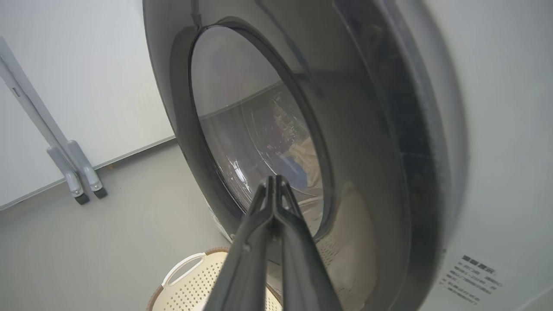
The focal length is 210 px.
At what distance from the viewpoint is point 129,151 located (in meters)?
1.133

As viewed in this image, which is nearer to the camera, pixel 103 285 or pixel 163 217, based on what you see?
pixel 103 285

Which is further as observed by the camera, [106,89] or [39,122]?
[106,89]

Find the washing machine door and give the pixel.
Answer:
[367,129]

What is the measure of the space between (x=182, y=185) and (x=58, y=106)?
58.9 centimetres

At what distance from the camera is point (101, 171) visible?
1.011 meters

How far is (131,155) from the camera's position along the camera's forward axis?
113.4 centimetres

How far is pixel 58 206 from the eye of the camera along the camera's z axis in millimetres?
821

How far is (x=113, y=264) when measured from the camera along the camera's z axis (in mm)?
636

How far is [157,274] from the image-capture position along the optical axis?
61.4cm

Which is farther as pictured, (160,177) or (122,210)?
(160,177)

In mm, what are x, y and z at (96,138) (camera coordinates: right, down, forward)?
(-842, -86, 1002)

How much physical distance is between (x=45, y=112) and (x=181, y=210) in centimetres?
66.9

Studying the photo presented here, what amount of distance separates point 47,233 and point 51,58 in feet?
2.095

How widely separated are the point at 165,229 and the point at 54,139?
0.642m

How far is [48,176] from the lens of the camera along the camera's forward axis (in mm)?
899

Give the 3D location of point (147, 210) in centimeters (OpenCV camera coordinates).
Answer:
(-48.7, 20.9, 81.8)

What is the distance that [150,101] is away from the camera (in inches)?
44.79
